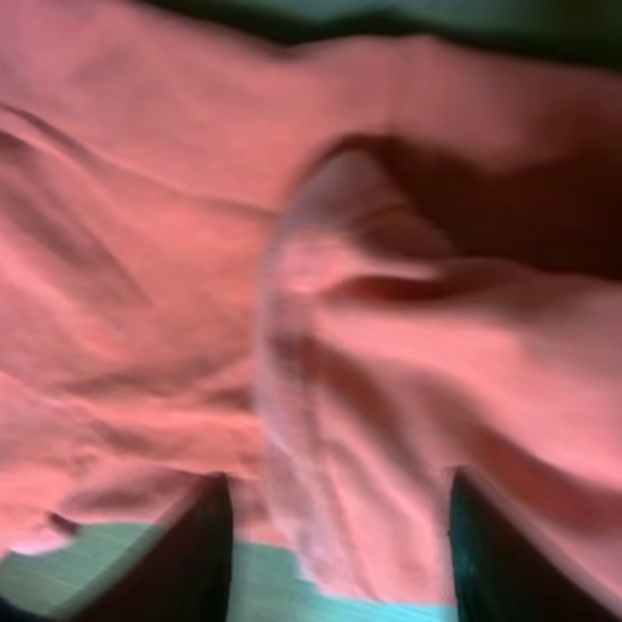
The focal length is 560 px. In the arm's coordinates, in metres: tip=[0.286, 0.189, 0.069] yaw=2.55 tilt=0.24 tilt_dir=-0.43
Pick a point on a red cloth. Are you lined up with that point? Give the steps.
Red cloth: pixel (56, 152)
Spot straight below the gripper: (397, 327)
Offset right in the picture ≈ -0.105 m
Offset up in the picture ≈ 0.040 m
Picture right, in the arm's axes = (cos(yaw), sin(yaw)) = (cos(2.55), sin(2.55)) = (-0.830, 0.558)
Picture up, in the arm's axes = (-sin(yaw), cos(yaw)) = (-0.558, -0.830)
Move = offset right × picture right + offset up × picture up = -0.105 × (-0.830, 0.558) + 0.040 × (-0.558, -0.830) = (0.065, -0.092) m
Target = tip + move = (0.286, 0.189) + (0.065, -0.092) = (0.351, 0.097) m
Distance to move = √(0.065² + (-0.092)²) = 0.113 m
Lined up (within 0.02 m)? 0.113 ≥ 0.02, so no
